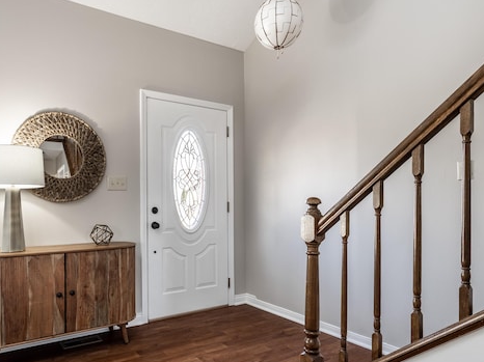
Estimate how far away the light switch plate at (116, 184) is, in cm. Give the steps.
Opposite edges: (107, 183), (127, 183)
Real size ≈ 17.5 cm
Size in pixels = 127 - 107 = 20 px
Focal length ≈ 370 px
Distance = focal length * real size / size in pixels = 370 * 17.5 / 20 = 323.8 cm
